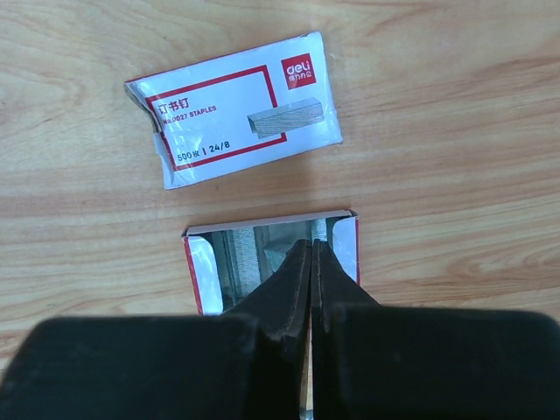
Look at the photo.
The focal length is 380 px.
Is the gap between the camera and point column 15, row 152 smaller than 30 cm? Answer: yes
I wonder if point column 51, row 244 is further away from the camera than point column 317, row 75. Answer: yes
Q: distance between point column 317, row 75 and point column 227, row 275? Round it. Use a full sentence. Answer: The real-world distance between point column 317, row 75 and point column 227, row 275 is approximately 9 cm.
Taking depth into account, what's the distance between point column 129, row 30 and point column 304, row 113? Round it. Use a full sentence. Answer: The vector from point column 129, row 30 to point column 304, row 113 has a length of 7 cm.
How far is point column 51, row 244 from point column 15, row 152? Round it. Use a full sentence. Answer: The straight-line distance between point column 51, row 244 and point column 15, row 152 is 4 cm.
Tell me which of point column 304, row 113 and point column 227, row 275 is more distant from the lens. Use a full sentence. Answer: Of point column 304, row 113 and point column 227, row 275, the camera is farther from point column 227, row 275.
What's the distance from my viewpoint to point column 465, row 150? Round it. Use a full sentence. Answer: Seen from the camera, point column 465, row 150 lies at a depth of 15 cm.
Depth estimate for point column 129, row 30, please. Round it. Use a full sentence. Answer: In camera coordinates, point column 129, row 30 has a depth of 13 cm.
